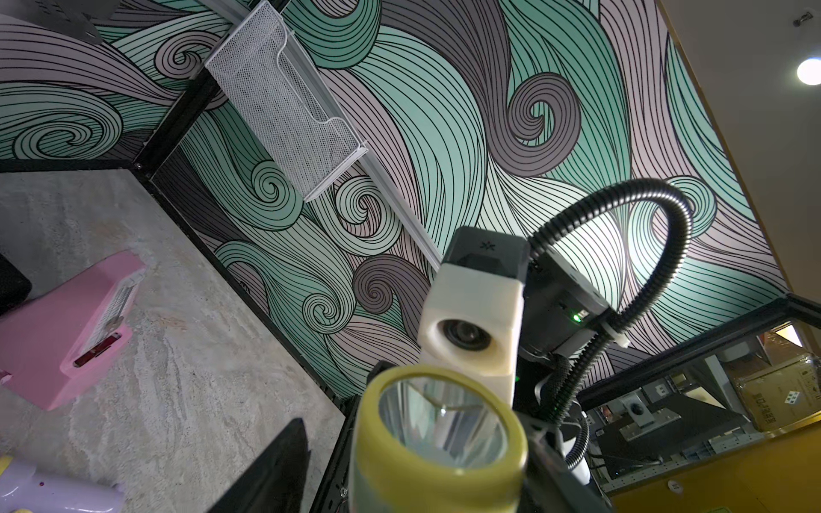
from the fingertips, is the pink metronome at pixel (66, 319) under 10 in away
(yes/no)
no
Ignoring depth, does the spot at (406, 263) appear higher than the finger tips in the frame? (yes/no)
yes
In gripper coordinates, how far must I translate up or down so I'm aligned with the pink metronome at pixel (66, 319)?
down by 4.0 in
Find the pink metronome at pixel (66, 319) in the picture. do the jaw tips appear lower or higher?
lower
